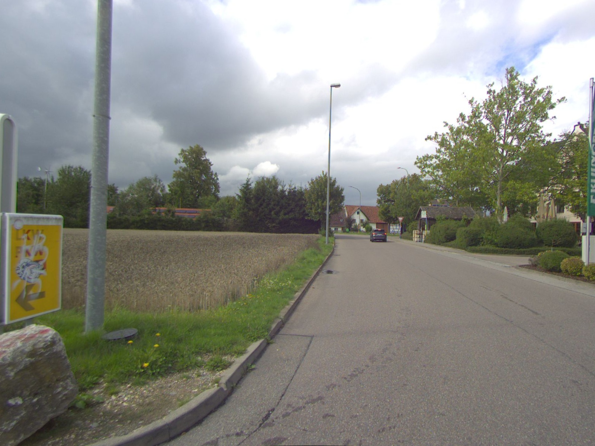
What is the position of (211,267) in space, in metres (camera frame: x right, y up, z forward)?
(-2.37, -1.18, 10.22)

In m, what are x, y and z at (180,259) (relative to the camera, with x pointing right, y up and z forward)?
(-3.77, -1.12, 11.97)

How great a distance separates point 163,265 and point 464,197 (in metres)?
41.9

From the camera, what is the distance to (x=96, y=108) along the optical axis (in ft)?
14.9

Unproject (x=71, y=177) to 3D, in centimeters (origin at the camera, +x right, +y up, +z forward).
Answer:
(-3476, 666, 5796)

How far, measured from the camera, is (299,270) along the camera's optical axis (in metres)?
11.3

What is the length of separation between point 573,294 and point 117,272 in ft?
34.5

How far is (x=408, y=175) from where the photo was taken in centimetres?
6772

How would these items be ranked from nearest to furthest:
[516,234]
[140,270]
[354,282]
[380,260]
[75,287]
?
[75,287] < [140,270] < [354,282] < [380,260] < [516,234]

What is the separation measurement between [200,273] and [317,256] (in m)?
7.79

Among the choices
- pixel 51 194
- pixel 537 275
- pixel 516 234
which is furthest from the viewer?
pixel 51 194

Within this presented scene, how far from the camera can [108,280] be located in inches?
290

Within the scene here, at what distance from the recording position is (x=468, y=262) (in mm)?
16474

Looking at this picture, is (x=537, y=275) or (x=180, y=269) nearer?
(x=180, y=269)

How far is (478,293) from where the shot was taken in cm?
853

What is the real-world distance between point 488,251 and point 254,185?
4065cm

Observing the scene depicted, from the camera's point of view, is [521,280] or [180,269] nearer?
[180,269]

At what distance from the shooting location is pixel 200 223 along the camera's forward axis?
188 feet

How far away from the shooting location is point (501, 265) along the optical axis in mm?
15049

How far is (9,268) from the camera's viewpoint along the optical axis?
355 cm

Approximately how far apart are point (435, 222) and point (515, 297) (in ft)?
85.3

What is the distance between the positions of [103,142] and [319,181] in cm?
5232
